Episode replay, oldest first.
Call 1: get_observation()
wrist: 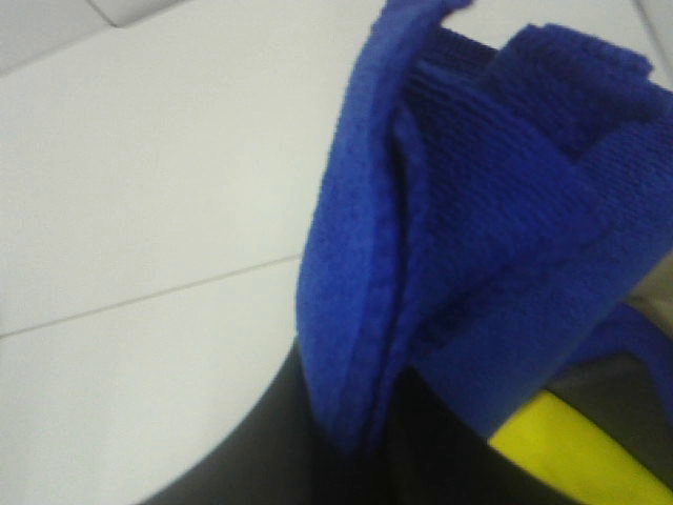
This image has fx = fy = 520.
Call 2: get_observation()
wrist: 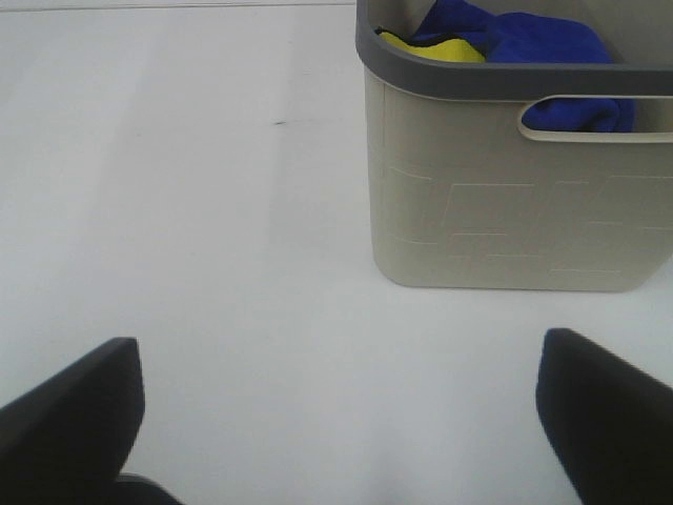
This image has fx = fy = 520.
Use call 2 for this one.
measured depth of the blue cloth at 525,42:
452 mm.
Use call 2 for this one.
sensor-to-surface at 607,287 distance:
410 mm.
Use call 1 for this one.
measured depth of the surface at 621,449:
366 mm.
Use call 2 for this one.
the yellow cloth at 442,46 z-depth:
476 mm.
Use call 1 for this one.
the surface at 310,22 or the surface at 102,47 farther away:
The surface at 102,47.
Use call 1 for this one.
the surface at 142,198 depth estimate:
702 mm.
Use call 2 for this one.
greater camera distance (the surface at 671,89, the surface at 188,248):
The surface at 188,248.
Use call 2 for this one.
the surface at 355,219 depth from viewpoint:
462 mm.
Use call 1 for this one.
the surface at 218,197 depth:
659 mm.
